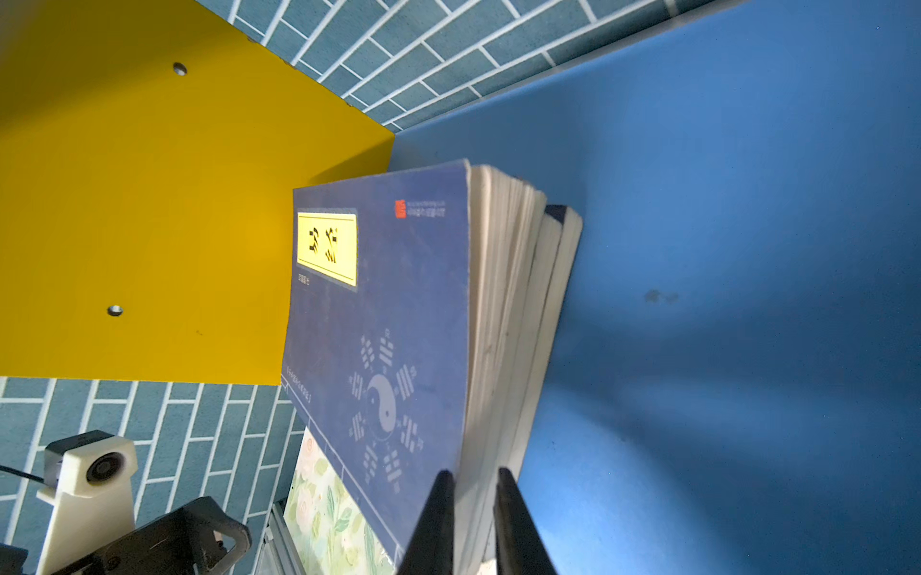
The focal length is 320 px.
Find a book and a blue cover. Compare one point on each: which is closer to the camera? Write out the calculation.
Book: at (433, 256), depth ≈ 10.4 cm
Blue cover: at (375, 344), depth ≈ 13.6 cm
Depths: 10.4 < 13.6
Closer: book
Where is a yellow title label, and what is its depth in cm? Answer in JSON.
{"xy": [327, 232], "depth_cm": 17.6}
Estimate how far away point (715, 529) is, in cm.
8.8
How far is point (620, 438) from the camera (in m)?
0.109
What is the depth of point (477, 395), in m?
0.096
